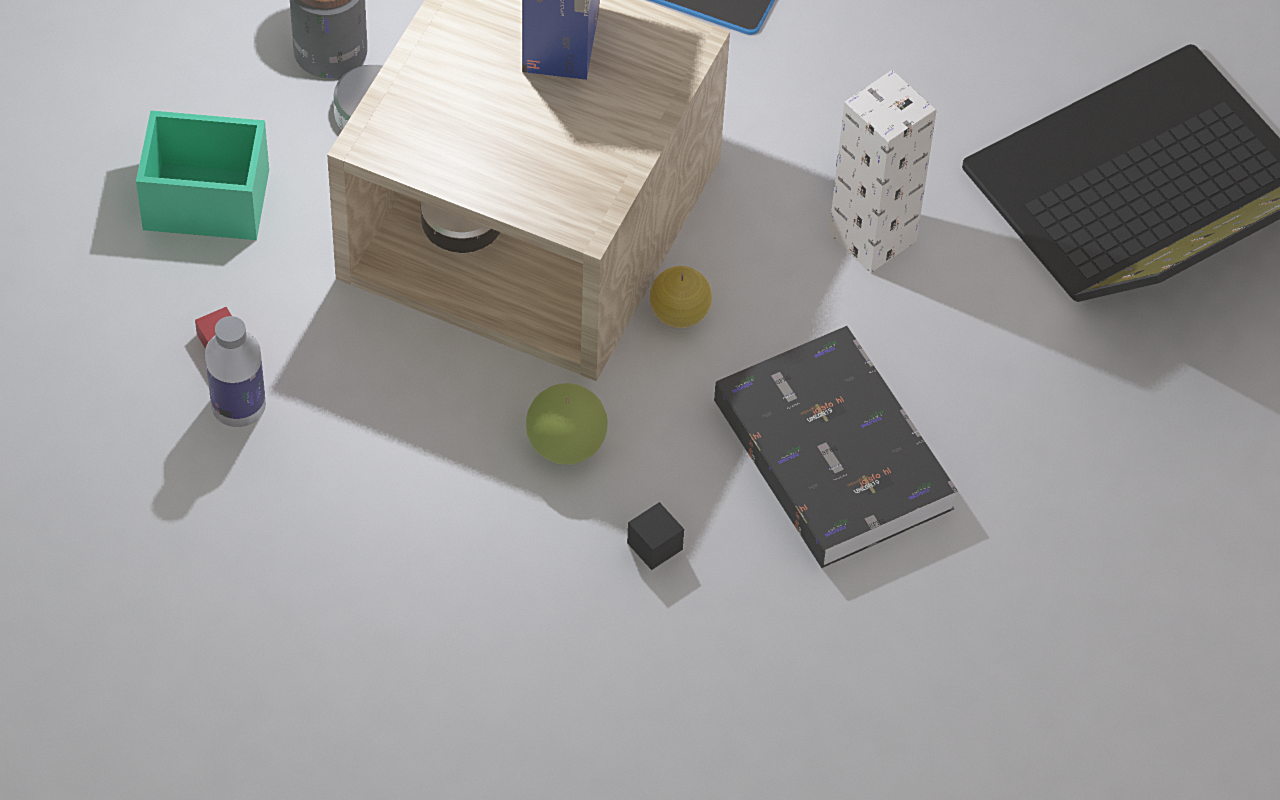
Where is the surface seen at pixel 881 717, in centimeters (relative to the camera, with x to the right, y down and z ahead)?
(23.1, 30.4, 358.7)

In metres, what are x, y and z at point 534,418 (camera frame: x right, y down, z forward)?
(-0.104, 0.018, 3.692)

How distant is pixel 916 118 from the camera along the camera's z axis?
3.707 meters

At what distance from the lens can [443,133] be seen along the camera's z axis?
369.6 centimetres

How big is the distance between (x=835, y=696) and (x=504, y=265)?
589mm

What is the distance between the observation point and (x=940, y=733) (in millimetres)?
3579

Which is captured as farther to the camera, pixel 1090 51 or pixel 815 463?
pixel 1090 51

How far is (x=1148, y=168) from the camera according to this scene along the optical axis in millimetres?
3945

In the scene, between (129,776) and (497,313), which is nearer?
(129,776)

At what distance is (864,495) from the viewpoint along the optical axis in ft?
12.087

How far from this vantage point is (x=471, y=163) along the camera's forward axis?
367.7cm

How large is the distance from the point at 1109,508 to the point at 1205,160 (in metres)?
0.445

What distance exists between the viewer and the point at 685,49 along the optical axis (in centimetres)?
376.3

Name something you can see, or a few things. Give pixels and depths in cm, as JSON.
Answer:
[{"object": "bin", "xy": [203, 175], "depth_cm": 391.7}, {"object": "block", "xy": [655, 536], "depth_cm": 364.6}]

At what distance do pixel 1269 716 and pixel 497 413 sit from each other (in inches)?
32.24

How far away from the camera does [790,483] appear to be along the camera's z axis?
368.9 cm

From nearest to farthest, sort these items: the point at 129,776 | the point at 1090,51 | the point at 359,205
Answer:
1. the point at 129,776
2. the point at 359,205
3. the point at 1090,51

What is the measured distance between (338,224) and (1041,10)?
0.838 m
